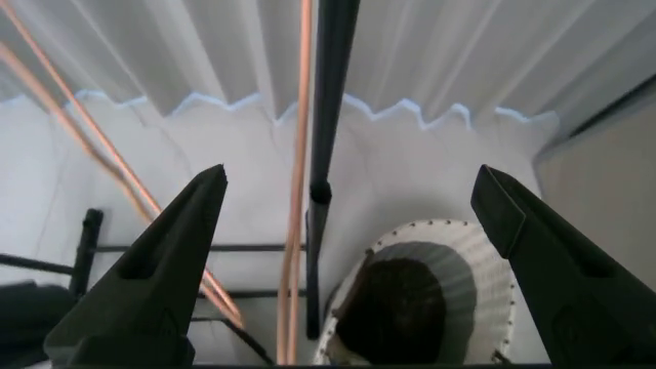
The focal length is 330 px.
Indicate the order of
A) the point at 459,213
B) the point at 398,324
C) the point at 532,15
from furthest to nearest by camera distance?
1. the point at 459,213
2. the point at 398,324
3. the point at 532,15

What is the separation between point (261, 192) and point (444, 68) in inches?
28.54

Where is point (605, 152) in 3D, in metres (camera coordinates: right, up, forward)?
(0.853, 0.099, 1.003)

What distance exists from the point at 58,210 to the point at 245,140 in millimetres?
653

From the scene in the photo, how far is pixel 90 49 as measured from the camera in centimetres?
99.7

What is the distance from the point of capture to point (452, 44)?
38.08 inches

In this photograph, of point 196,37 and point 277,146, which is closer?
point 196,37

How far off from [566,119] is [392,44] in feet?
2.725

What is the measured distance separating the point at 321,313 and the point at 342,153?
556 mm

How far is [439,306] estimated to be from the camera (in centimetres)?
92.3

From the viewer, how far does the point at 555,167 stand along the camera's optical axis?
1.176 meters

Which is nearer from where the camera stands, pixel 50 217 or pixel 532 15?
pixel 532 15

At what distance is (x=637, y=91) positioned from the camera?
0.998 m

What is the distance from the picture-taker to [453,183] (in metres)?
1.212

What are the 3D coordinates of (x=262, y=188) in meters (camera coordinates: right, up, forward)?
(-0.218, -0.012, 1.163)

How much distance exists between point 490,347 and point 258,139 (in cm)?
94.3

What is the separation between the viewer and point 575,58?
1.013m

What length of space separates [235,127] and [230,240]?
1.369 feet

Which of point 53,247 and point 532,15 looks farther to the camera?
point 53,247

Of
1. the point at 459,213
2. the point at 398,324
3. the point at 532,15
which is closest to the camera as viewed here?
the point at 532,15

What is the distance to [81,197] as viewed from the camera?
3.656ft

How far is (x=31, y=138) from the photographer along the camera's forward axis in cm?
116.8

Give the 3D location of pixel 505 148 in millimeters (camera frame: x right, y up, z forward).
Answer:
(694, 140, 1274)
